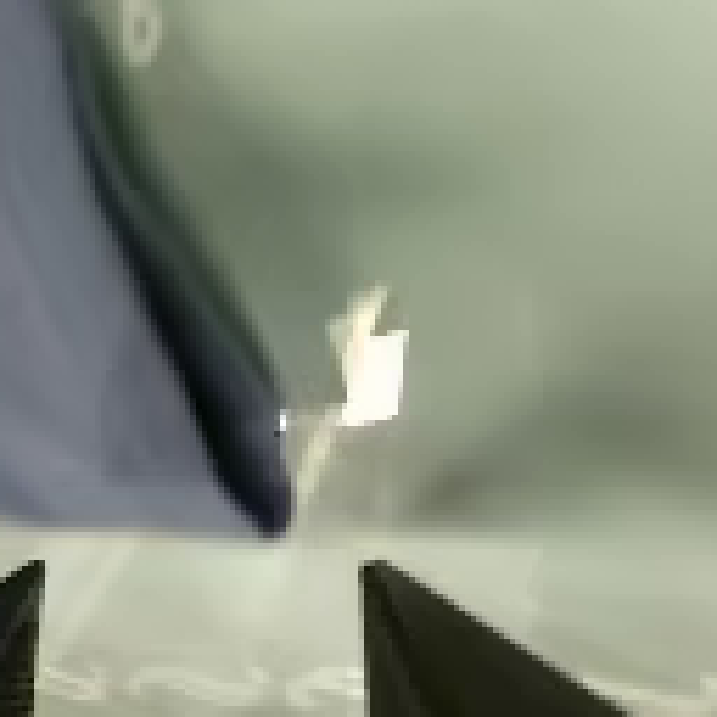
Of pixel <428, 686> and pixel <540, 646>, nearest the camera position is pixel <428, 686>.
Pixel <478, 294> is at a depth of 15.6 cm.
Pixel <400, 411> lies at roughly 17.4 cm from the camera.
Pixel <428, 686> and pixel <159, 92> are 8.0 cm apart.
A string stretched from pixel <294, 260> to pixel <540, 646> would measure 7.2 cm.
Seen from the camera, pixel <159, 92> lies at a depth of 15.5 cm.
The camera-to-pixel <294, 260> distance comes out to 16.4 cm.
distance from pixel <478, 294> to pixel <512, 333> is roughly 0.7 cm
